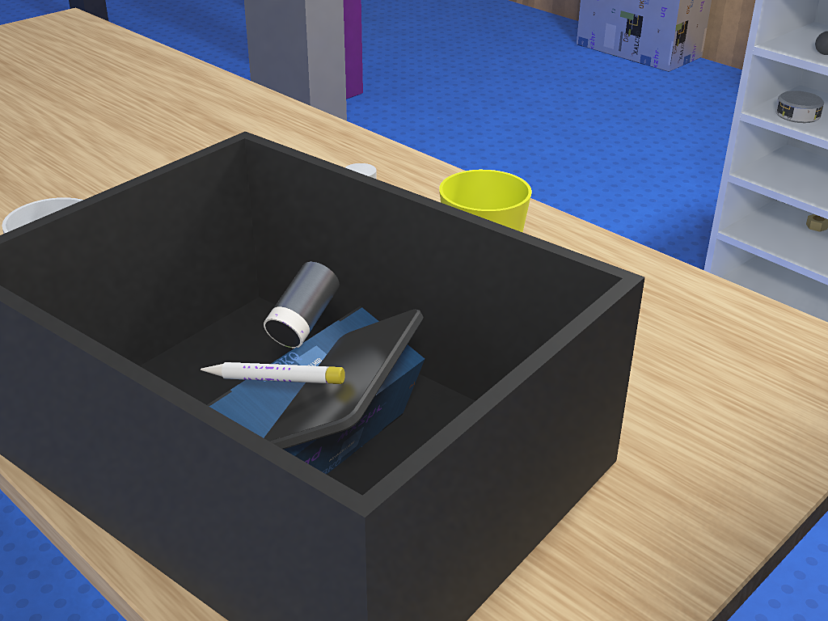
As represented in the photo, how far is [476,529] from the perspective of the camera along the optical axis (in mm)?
630

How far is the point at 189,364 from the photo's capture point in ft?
2.957

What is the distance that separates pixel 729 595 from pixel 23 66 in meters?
1.299

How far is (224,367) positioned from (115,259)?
194 mm

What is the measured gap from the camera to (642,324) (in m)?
0.969

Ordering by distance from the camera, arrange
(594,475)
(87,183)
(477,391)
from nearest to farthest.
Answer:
(594,475)
(477,391)
(87,183)

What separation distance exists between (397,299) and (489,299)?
0.101 m

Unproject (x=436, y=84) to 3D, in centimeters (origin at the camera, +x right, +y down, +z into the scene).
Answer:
(7.1, -71.9, 323.4)

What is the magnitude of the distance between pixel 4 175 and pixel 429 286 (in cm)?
65.6

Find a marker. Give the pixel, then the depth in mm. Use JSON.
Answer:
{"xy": [278, 373], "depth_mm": 688}

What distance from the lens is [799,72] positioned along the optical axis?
6.839ft

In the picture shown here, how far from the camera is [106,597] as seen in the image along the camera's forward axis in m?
0.717

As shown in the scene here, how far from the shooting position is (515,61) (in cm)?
341.5

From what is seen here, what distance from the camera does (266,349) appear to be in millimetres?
921

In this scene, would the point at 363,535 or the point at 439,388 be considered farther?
the point at 439,388

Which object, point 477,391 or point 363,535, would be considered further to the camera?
point 477,391

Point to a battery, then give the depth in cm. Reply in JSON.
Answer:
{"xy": [302, 305], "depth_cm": 76.1}

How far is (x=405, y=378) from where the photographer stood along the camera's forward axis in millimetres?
787

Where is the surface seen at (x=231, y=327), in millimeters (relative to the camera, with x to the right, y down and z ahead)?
(-170, 16, 950)
